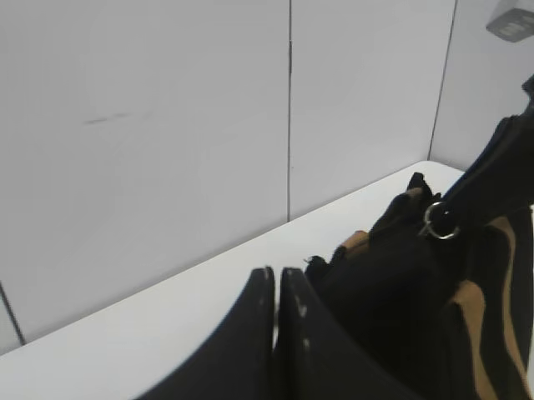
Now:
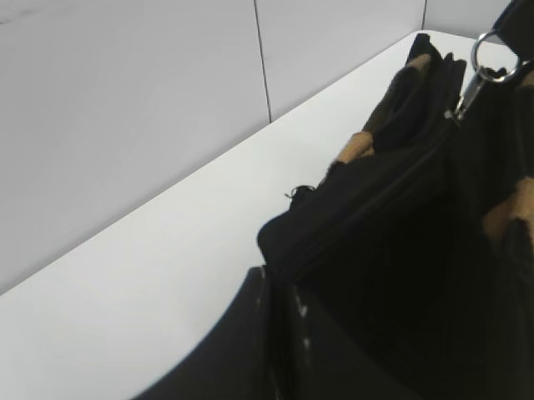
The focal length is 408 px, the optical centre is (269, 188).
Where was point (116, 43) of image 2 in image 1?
[179, 145]
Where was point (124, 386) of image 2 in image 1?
out of view
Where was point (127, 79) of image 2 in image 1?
[181, 172]
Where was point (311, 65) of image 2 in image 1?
[328, 177]
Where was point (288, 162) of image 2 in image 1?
[300, 257]
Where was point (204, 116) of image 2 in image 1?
[234, 208]
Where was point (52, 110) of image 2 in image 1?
[120, 189]
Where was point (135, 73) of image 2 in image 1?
[188, 168]
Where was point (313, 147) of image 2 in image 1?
[323, 247]
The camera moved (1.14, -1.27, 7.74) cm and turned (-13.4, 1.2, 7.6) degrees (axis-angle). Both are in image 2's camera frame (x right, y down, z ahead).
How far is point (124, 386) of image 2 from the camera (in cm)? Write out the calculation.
In image 1: out of view, so can't triangulate
Depth ≈ 32.7 cm
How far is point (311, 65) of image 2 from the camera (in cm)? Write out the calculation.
In image 1: (328, 177)
Lens distortion: small
Corrected for the turn = (328, 177) rotated by (13.4, -1.2, -7.6) degrees = (313, 72)
Parallax in y = 72 - 65 = 7 px, too small to triangulate
Depth ≈ 58.0 cm
